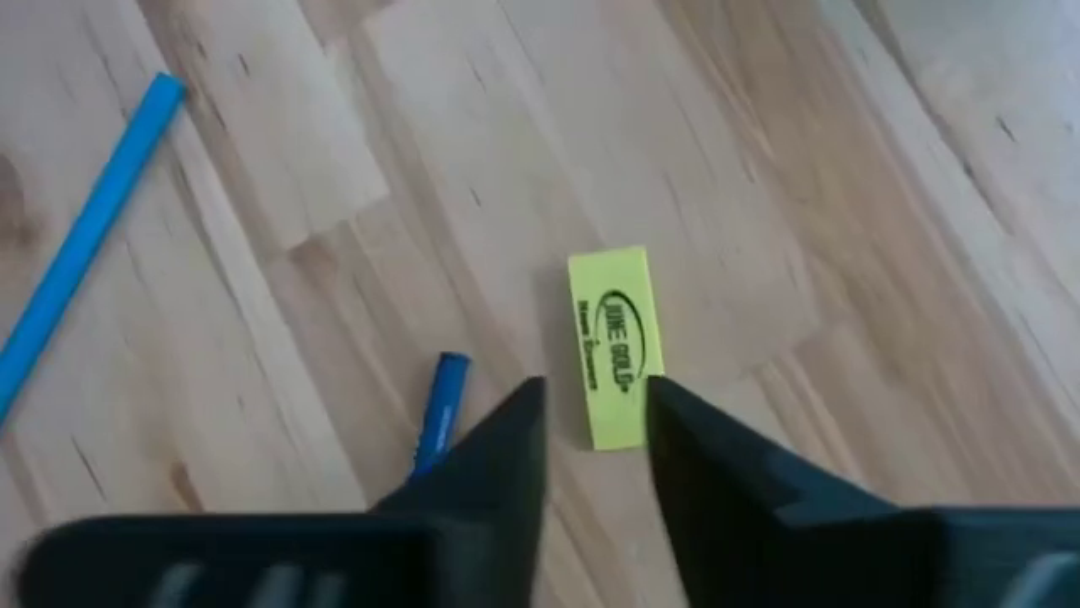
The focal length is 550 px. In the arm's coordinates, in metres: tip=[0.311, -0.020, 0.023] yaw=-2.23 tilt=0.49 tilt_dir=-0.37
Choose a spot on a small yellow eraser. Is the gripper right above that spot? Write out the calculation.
Small yellow eraser: pixel (611, 345)
Where the gripper would land: (608, 392)
Offset right in the image: about 0.000 m
Offset up in the image: about 0.011 m
Image right, in the arm's axes = (cos(yaw), sin(yaw)) = (cos(-2.23), sin(-2.23)) = (-0.612, -0.790)
Image up, in the arm's axes = (-sin(yaw), cos(yaw)) = (0.790, -0.612)
Move = offset right * image right + offset up * image up = 0.000 * (-0.612, -0.790) + 0.011 * (0.790, -0.612) = (0.009, -0.007) m
Target = tip + move = (0.311, -0.020) + (0.009, -0.007) = (0.320, -0.027) m
Length of the move = sqrt(0.009^2 + (-0.007)^2) = 0.011 m
Lined up (within 0.02 m)? 0.011 < 0.02, so yes
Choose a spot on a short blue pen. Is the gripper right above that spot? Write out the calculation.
Short blue pen: pixel (442, 397)
Where the gripper would land: (608, 392)
Offset right in the image: about -0.043 m
Offset up in the image: about -0.002 m
Image right, in the arm's axes = (cos(yaw), sin(yaw)) = (cos(-2.23), sin(-2.23)) = (-0.612, -0.790)
Image up, in the arm's axes = (-sin(yaw), cos(yaw)) = (0.790, -0.612)
Move = offset right * image right + offset up * image up = -0.043 * (-0.612, -0.790) + (-0.002) * (0.790, -0.612) = (0.025, 0.035) m
Target = tip + move = (0.311, -0.020) + (0.025, 0.035) = (0.336, 0.015) m
Length of the move = sqrt(0.025^2 + 0.035^2) = 0.043 m
Lined up (within 0.02 m)? 0.043 >= 0.02, so no
